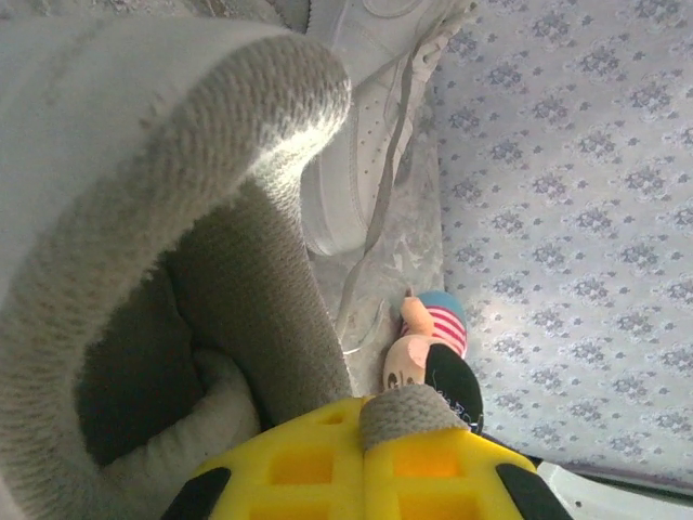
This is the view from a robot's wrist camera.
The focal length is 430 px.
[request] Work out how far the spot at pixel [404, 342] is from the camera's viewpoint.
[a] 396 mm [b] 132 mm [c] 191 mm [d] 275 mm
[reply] a
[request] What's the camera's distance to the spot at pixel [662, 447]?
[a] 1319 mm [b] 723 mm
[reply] b
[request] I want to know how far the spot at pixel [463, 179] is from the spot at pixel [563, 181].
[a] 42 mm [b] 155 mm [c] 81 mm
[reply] b
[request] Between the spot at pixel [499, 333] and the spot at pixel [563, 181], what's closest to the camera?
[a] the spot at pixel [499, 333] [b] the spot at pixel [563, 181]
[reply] b
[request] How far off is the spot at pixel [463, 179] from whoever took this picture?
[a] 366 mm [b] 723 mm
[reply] b
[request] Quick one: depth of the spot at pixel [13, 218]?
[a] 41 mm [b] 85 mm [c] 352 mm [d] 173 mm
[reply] a
